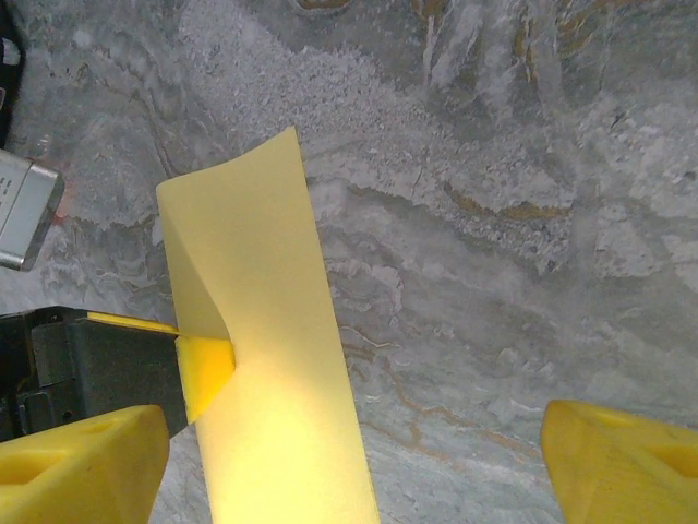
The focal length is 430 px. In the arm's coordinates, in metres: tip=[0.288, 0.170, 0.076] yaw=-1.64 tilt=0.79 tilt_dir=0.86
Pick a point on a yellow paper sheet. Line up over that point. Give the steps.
Yellow paper sheet: at (279, 437)
Spot straight below the gripper: (471, 367)
Gap right in the image ≈ -0.095 m
Gap up in the image ≈ -0.046 m
Image right, in the arm's axes = (cos(yaw), sin(yaw)) = (cos(-1.64), sin(-1.64)) = (-0.069, -0.998)
Image up, in the arm's axes = (-sin(yaw), cos(yaw)) = (0.998, -0.069)
Move = gap right × image right + gap up × image up = -0.095 × (-0.069, -0.998) + (-0.046) × (0.998, -0.069) = (-0.039, 0.098) m
Goal = tip + move = (0.288, 0.170) + (-0.039, 0.098) = (0.249, 0.268) m
Distance to move = √((-0.039)² + 0.098²) = 0.105 m
Lined up to begin with (within 0.02 m)? 0.105 ≥ 0.02, so no
